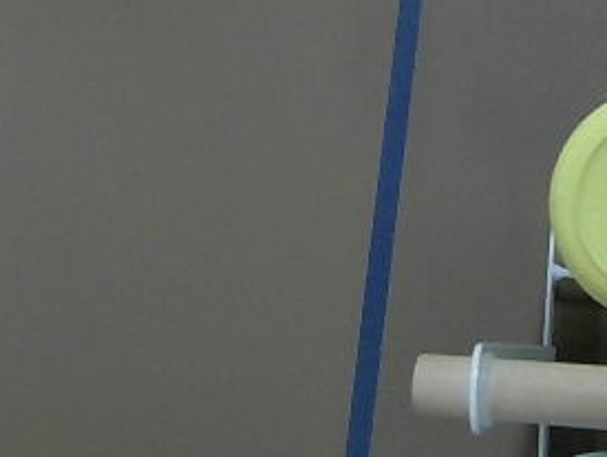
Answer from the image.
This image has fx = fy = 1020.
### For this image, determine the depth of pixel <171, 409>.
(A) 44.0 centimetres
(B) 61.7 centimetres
(A)

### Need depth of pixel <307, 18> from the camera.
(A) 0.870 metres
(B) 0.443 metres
(B)

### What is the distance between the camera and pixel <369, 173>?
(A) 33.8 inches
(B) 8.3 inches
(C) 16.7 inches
(C)

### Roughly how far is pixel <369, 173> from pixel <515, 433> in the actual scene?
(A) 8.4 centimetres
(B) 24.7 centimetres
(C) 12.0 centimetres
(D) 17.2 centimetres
(C)

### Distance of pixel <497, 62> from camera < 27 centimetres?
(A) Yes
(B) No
(B)

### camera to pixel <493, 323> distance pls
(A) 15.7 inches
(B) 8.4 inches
(A)

